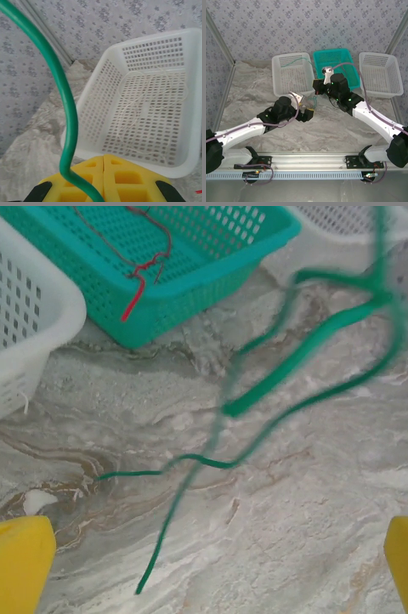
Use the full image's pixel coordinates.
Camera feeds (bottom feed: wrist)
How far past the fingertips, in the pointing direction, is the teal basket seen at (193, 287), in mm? 205 mm.
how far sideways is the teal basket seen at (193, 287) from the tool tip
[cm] Left by 2.0 cm.
